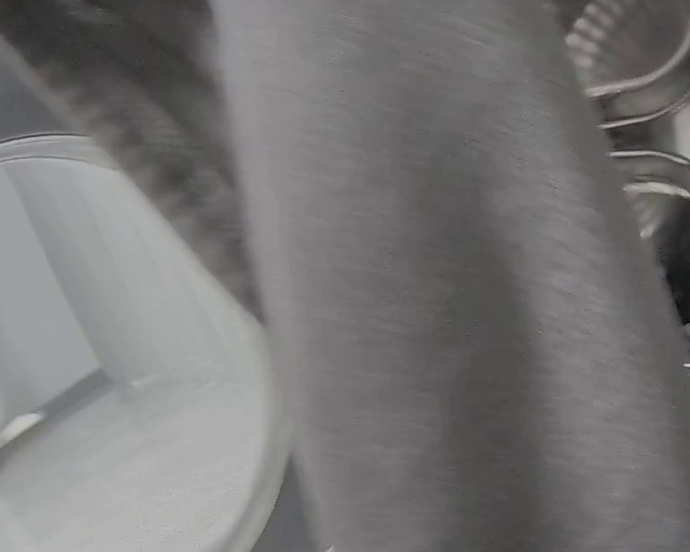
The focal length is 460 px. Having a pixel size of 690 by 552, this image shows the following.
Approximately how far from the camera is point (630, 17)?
0.417m

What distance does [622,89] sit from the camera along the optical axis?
443 mm

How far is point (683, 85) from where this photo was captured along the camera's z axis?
390 mm

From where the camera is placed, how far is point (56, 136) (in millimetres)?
256
